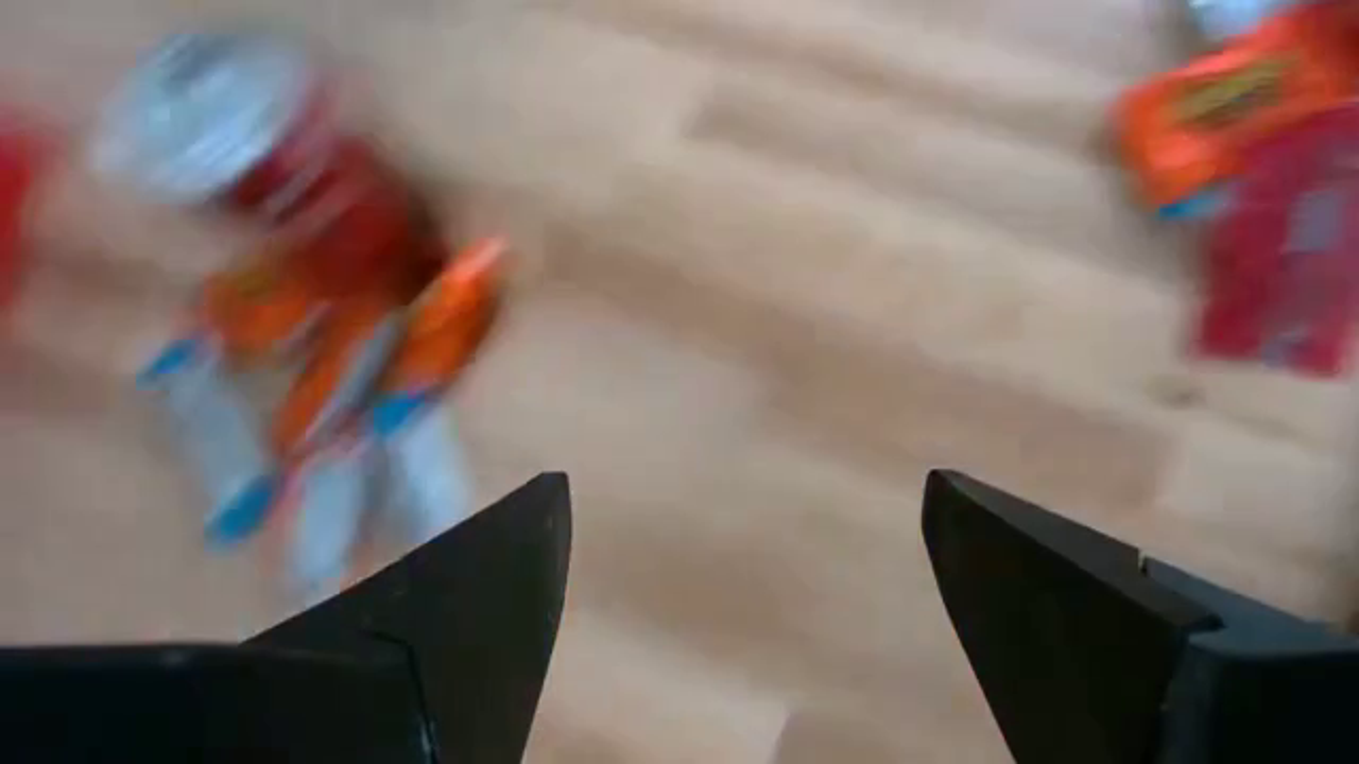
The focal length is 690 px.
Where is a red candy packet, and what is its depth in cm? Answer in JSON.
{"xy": [1281, 300], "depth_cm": 28.5}
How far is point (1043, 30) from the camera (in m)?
0.313
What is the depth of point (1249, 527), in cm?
28.3
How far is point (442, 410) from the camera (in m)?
0.315
